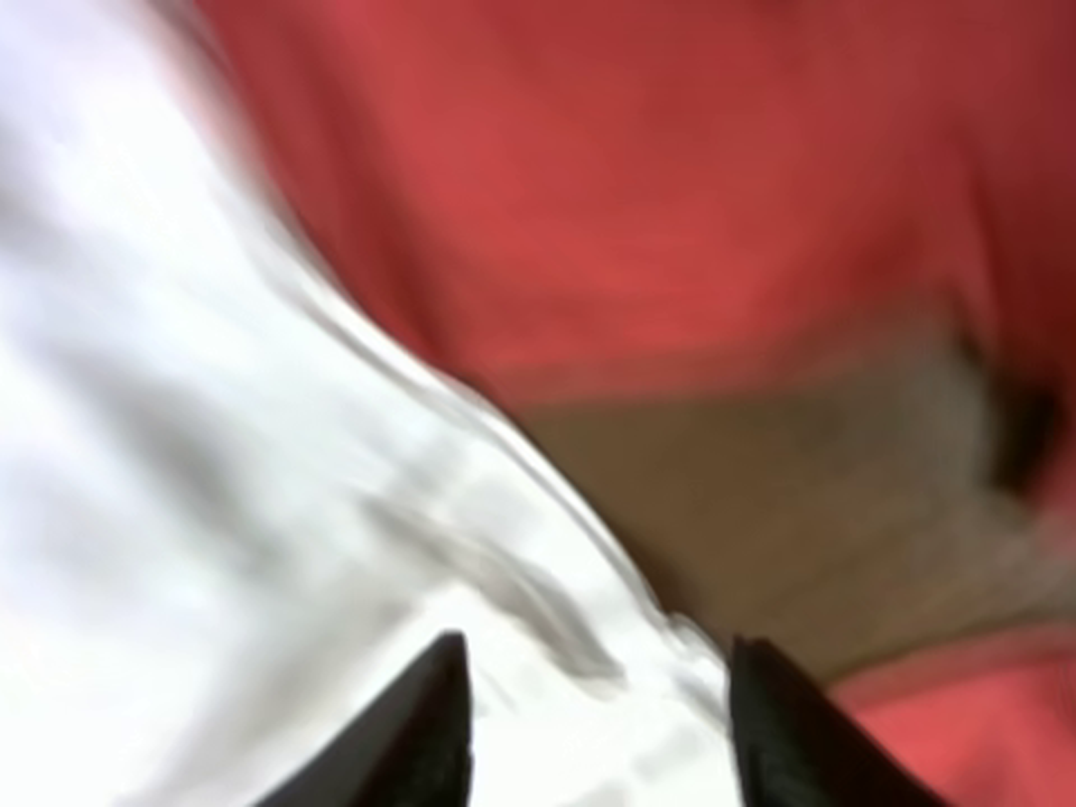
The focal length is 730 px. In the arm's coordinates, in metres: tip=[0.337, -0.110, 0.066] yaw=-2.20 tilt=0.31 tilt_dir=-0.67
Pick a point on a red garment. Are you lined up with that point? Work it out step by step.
Red garment: pixel (619, 191)
Spot straight below the gripper: (613, 507)
Offset right in the image ≈ 0.001 m
Offset up in the image ≈ 0.073 m
Image right, in the arm's axes = (cos(yaw), sin(yaw)) = (cos(-2.20), sin(-2.20)) = (-0.589, -0.808)
Image up, in the arm's axes = (-sin(yaw), cos(yaw)) = (0.808, -0.589)
Move = offset right * image right + offset up * image up = 0.001 * (-0.589, -0.808) + 0.073 * (0.808, -0.589) = (0.058, -0.044) m
Goal = tip + move = (0.337, -0.110) + (0.058, -0.044) = (0.395, -0.154) m
Length of the move = sqrt(0.058^2 + (-0.044)^2) = 0.073 m
Lined up (within 0.02 m)? 0.073 >= 0.02, so no
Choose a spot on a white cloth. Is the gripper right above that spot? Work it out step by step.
White cloth: pixel (223, 503)
Spot straight below the gripper: (613, 507)
Offset right in the image ≈ -0.095 m
Offset up in the image ≈ -0.001 m
Image right, in the arm's axes = (cos(yaw), sin(yaw)) = (cos(-2.20), sin(-2.20)) = (-0.589, -0.808)
Image up, in the arm's axes = (-sin(yaw), cos(yaw)) = (0.808, -0.589)
Move = offset right * image right + offset up * image up = -0.095 * (-0.589, -0.808) + (-0.001) * (0.808, -0.589) = (0.055, 0.077) m
Goal = tip + move = (0.337, -0.110) + (0.055, 0.077) = (0.392, -0.033) m
Length of the move = sqrt(0.055^2 + 0.077^2) = 0.095 m
Lined up (within 0.02 m)? 0.095 >= 0.02, so no
